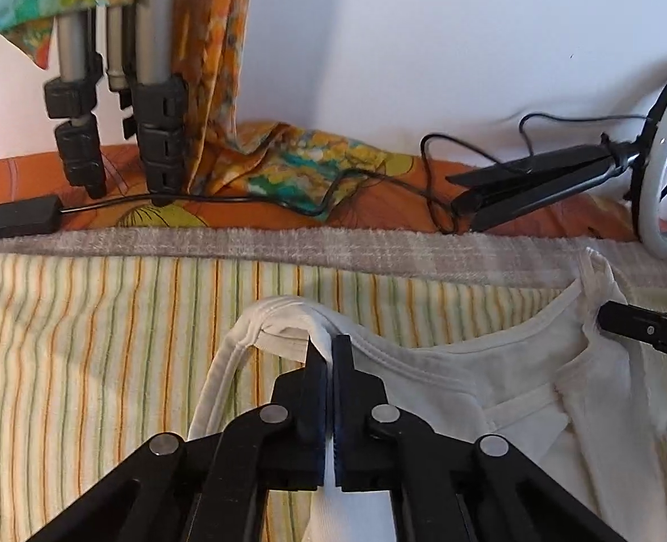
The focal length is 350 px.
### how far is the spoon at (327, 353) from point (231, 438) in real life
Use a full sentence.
The camera can't see the spoon from here.

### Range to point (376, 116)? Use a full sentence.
From the lens, point (376, 116) is about 22.0 cm away.

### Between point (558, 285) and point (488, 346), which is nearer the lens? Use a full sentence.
Of point (558, 285) and point (488, 346), the one nearer the lens is point (488, 346).

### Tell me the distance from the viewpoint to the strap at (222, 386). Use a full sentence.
The strap at (222, 386) is at a depth of 12.3 cm.

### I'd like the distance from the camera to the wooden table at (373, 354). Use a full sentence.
I can't tell, because I don't see any wooden table.

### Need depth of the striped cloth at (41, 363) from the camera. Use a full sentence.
Looking through the camera, the striped cloth at (41, 363) is about 10.5 cm away.

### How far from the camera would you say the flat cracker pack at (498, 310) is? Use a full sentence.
I can't answer that: there isn't a flat cracker pack in the photo.

